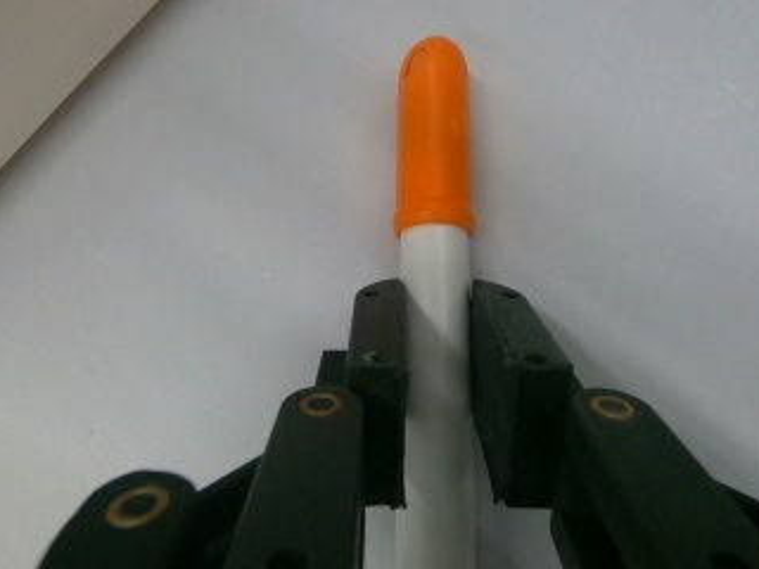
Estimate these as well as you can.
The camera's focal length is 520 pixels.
object width the orange cap	13 mm
camera range to the orange cap	92 mm
